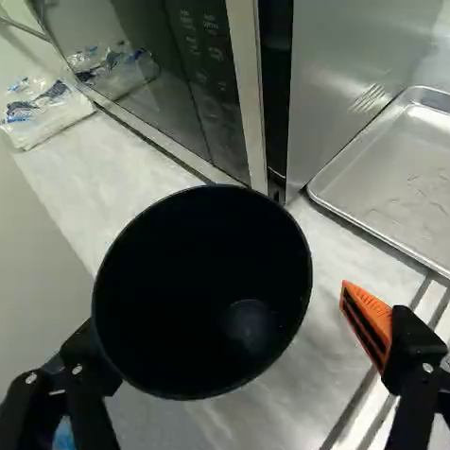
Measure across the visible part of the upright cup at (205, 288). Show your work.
Physical size ≈ 8.9 cm
Opposite edges: (120, 374), (285, 209)
Apparent size = √((285 − 120)² + (374 − 209)²) = 233 px
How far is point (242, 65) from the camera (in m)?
0.14
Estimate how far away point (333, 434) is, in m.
0.17
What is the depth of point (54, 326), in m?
0.86
